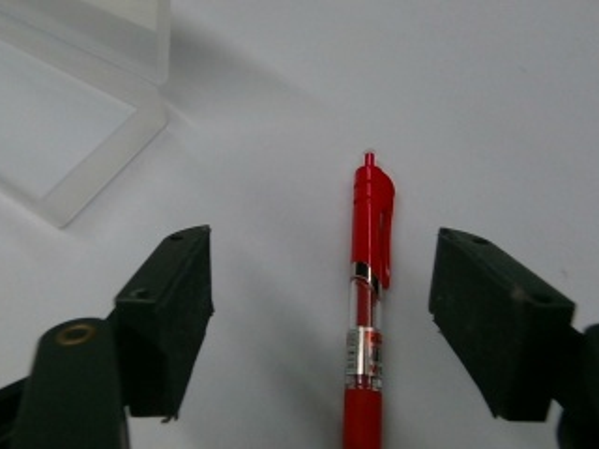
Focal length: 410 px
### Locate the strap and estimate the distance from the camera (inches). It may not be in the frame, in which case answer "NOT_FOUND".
NOT_FOUND

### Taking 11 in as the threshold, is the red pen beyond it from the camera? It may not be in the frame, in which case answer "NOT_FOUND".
No.

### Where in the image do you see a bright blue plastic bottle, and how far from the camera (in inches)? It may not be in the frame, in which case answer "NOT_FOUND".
NOT_FOUND

